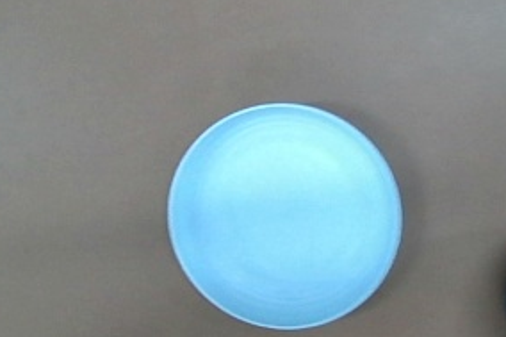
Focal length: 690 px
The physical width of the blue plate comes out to 20 cm.
